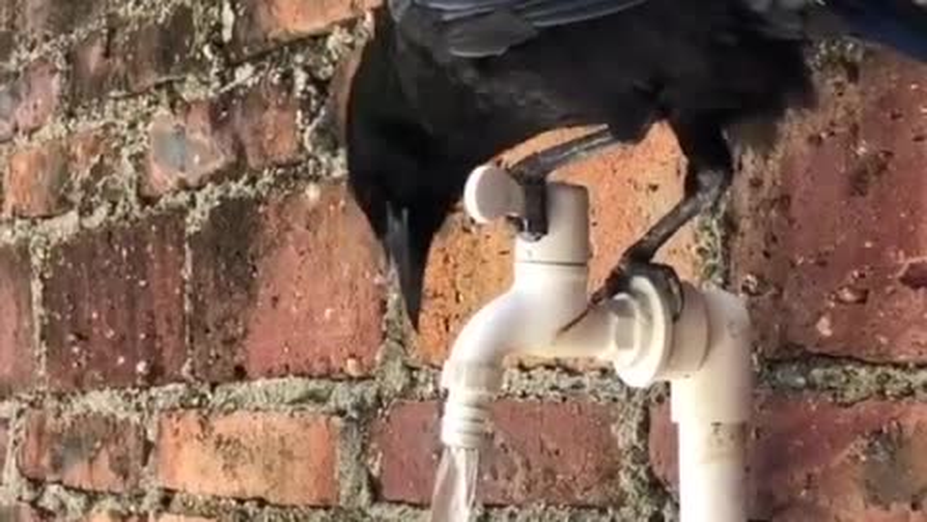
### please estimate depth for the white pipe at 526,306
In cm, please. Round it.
around 149cm

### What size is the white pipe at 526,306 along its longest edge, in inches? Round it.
around 5in

